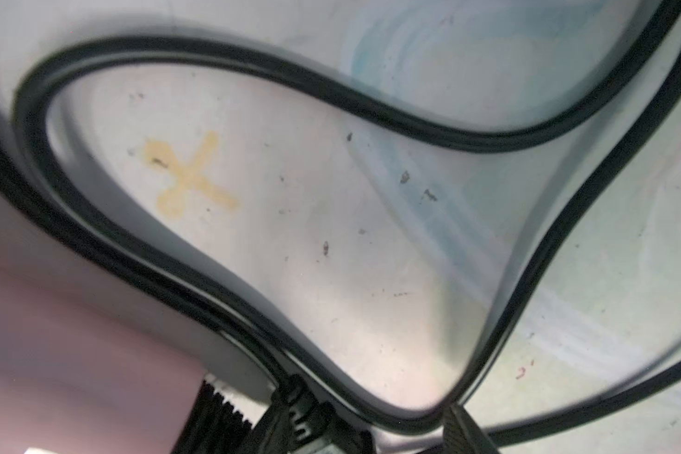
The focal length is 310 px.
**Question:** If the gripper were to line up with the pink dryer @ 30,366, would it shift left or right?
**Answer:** left

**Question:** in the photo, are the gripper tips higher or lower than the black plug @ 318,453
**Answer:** higher

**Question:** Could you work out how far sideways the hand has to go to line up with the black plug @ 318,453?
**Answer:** left 1.5 cm

